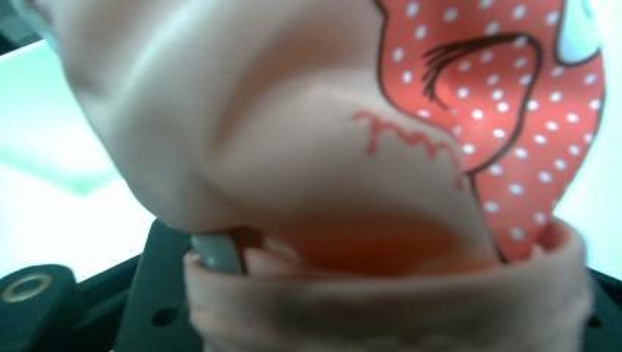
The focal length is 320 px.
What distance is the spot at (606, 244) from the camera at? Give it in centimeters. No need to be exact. The spot at (606, 244) sits about 27 cm away.
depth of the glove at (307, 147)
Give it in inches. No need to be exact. The camera is 2 in from the glove at (307, 147).
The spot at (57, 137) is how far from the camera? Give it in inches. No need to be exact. Depth: 13 in.
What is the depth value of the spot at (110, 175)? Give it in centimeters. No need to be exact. It's roughly 32 cm from the lens.
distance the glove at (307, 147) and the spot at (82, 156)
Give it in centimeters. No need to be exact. About 35 cm, straight-line.
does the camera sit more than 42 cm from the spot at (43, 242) no
